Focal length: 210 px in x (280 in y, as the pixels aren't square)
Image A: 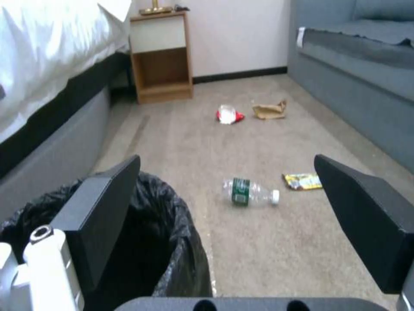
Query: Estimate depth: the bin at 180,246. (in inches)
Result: 8.8
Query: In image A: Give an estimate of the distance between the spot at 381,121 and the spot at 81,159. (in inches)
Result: 46.6
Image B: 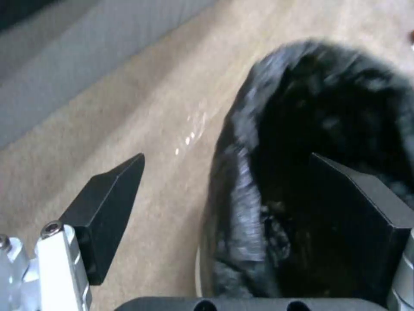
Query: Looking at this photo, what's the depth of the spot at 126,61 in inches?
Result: 18.6
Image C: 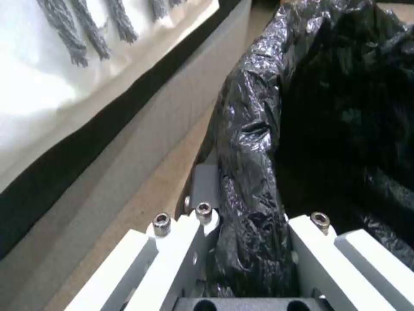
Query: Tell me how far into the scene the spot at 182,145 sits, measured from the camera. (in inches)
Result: 26.1
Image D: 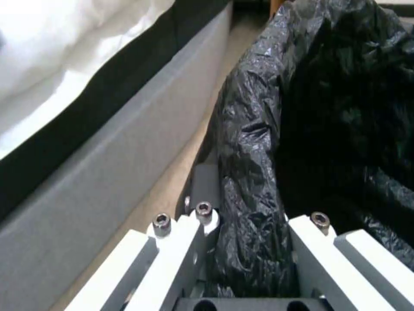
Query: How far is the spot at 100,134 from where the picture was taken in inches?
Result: 14.2
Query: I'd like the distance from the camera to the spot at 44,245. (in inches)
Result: 12.5
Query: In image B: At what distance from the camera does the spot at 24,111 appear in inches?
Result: 13.6
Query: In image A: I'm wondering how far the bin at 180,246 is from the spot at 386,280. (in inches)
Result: 6.9
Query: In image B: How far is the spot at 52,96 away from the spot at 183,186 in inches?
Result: 10.3
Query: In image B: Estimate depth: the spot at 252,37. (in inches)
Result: 23.4
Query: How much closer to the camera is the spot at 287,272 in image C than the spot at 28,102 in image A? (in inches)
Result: 19.3
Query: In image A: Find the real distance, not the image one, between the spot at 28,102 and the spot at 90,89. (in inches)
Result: 17.5
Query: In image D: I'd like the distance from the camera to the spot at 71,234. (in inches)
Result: 13.9
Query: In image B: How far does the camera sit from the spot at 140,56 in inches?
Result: 19.1
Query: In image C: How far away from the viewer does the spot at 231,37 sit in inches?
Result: 31.3
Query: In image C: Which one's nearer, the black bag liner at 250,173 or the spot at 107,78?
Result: black bag liner at 250,173
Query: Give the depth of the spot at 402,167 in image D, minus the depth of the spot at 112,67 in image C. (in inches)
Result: -3.7
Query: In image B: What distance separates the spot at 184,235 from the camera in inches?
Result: 14.2
